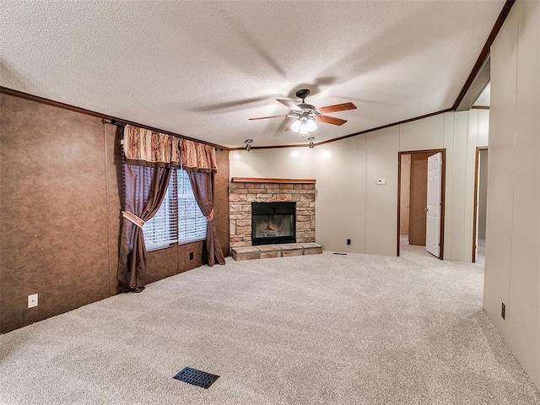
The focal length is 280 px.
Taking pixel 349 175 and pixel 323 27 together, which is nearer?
pixel 323 27

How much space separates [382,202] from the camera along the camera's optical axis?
543 cm

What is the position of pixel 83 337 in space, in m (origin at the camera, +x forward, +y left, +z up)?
(2.51, 1.70, -1.23)

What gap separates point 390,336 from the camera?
2.43m

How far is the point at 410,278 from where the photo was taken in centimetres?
402

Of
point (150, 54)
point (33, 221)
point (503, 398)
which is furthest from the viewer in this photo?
point (33, 221)

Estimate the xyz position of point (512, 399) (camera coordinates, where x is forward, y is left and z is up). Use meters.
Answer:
(1.67, -1.47, -1.19)

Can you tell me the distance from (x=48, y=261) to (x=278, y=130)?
354 centimetres

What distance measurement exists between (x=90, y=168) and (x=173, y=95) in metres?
1.38

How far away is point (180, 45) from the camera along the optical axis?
82.7 inches

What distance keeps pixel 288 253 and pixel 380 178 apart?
2348 mm

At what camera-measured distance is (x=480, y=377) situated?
6.17ft

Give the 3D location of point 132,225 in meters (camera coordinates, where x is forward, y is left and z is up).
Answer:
(3.76, 1.87, -0.32)

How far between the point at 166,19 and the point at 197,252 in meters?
3.81

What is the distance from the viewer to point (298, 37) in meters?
2.10

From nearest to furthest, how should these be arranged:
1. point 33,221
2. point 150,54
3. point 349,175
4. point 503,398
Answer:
point 503,398 → point 150,54 → point 33,221 → point 349,175

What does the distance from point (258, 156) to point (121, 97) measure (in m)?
3.32

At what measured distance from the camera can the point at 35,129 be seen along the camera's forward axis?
2826 mm

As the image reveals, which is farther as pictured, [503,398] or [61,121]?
[61,121]

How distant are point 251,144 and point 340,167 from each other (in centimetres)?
195

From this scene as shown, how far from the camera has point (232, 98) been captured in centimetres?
318

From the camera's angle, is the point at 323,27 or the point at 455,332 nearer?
the point at 323,27

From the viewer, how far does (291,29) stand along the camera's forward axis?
6.58 feet
